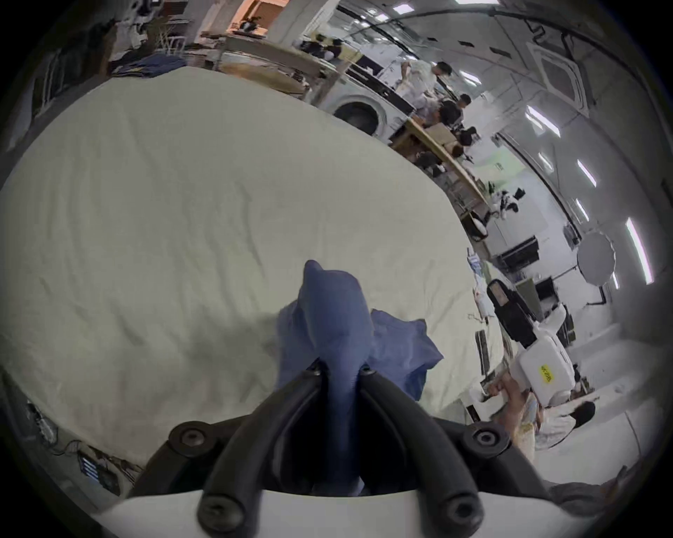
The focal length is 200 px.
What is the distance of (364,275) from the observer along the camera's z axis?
14.72 inches

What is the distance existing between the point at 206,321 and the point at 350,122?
1.556 m

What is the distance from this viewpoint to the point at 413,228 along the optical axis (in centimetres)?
59.7

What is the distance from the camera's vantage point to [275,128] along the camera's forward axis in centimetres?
44.5

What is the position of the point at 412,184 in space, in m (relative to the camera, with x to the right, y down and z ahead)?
(0.350, -0.395, 0.830)

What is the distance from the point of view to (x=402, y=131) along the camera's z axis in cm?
132.7

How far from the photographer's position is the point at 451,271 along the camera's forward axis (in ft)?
2.086

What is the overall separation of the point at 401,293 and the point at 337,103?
4.411 feet

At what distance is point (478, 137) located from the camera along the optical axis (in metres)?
4.429

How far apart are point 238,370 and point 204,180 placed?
29.1 centimetres

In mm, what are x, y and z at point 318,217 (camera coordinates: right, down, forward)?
(-34, -100, 374)

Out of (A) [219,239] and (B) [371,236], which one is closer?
(A) [219,239]

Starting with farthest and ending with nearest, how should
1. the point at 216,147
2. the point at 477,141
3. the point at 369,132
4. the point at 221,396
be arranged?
the point at 477,141, the point at 369,132, the point at 216,147, the point at 221,396

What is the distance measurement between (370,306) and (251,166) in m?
0.348

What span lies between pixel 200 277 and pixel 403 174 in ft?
2.929

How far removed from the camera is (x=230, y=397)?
0.173 meters

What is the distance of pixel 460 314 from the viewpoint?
21.48 inches

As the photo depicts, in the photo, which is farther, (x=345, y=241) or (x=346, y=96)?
(x=346, y=96)

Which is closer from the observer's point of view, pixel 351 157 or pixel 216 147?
pixel 216 147

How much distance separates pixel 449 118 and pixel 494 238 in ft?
9.861

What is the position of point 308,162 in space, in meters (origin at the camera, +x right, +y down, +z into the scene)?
(-0.069, -0.263, 0.443)

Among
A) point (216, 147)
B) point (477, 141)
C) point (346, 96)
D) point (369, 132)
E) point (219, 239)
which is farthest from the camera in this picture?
point (477, 141)

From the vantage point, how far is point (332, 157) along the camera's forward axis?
520 mm
